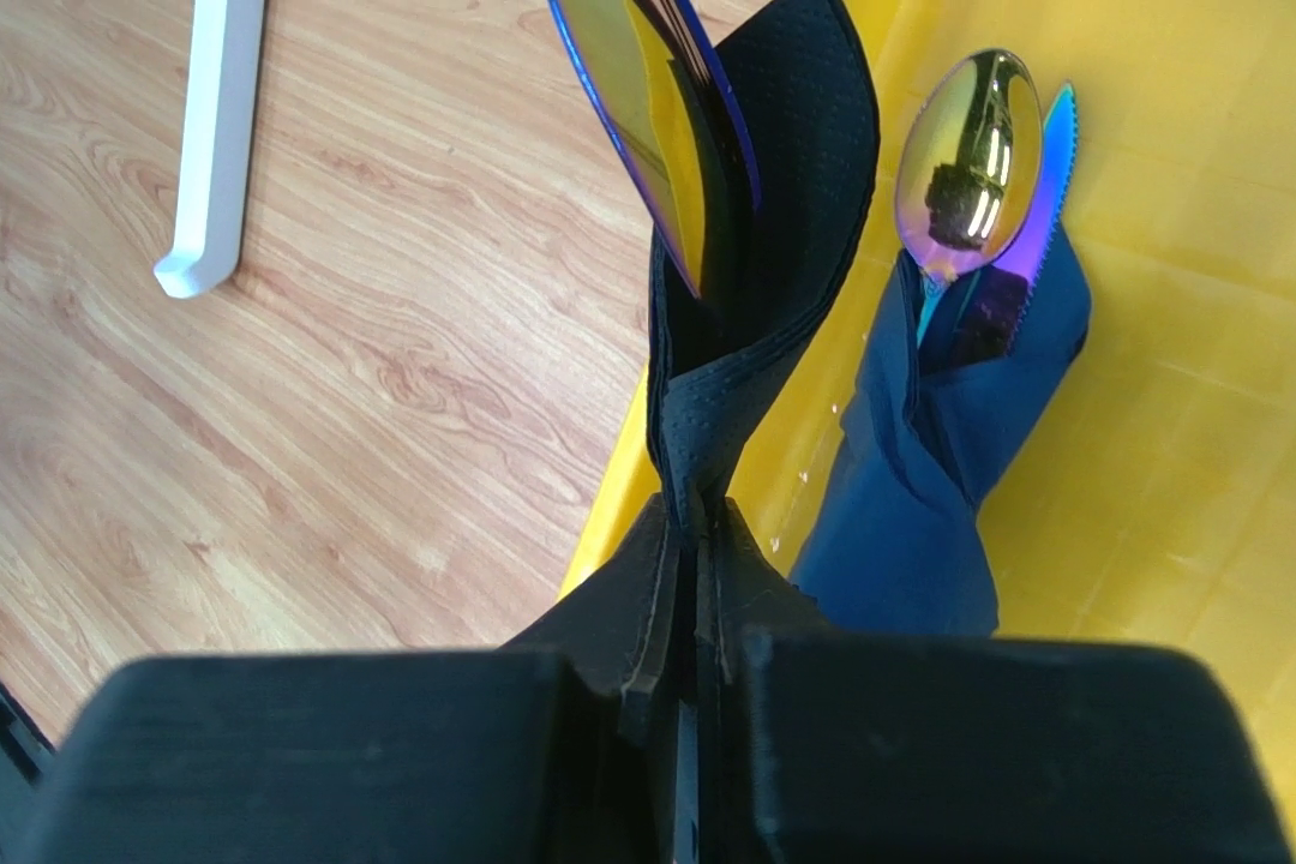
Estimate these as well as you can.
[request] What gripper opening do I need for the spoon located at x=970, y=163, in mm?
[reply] Approximately 40mm.
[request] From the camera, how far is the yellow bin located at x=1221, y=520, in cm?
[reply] Approximately 23.2cm.
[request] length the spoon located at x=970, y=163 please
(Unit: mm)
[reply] Approximately 76mm.
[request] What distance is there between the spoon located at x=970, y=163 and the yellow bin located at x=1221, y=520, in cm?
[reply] Approximately 13.1cm.
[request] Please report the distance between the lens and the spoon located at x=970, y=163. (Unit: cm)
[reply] Approximately 22.6cm.
